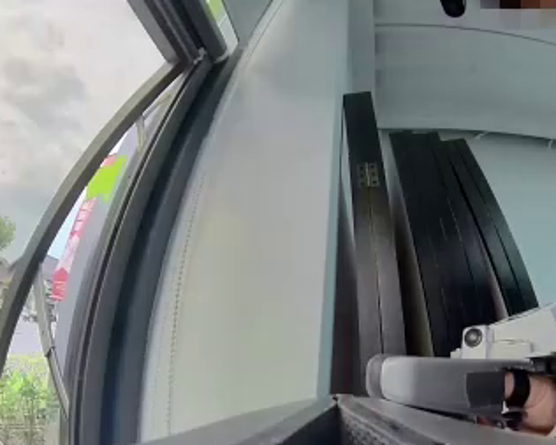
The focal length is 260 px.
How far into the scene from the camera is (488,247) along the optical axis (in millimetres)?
402

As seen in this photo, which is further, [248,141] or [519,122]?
[519,122]

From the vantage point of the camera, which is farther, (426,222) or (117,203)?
(426,222)

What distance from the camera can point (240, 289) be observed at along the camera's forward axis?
13.10 inches

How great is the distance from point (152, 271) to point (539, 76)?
6.971 feet

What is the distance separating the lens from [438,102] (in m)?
1.495

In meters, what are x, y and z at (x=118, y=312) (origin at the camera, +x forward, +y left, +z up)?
(0.340, 0.227, -0.116)

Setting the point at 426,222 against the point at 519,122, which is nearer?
the point at 426,222

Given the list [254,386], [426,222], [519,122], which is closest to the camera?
[254,386]

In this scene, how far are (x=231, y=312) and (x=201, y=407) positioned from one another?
0.407 ft

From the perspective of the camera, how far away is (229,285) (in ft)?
1.117

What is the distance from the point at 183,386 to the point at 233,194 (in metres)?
0.279

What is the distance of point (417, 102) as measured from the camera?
1.552 meters

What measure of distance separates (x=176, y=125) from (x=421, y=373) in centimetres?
51.9

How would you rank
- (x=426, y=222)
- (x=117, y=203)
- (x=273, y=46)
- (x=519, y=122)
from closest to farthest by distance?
(x=117, y=203) → (x=426, y=222) → (x=273, y=46) → (x=519, y=122)

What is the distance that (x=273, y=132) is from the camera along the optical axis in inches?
18.14

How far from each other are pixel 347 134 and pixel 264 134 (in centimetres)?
15.6

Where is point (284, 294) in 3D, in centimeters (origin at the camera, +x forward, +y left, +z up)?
(31.0, -0.6, -8.6)

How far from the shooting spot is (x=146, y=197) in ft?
1.364

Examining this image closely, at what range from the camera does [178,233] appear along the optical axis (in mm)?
418

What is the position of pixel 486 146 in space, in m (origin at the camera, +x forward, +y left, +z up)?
(1.461, -1.366, 0.576)

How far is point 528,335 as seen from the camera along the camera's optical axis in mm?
114

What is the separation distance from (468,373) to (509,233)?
1.544 ft
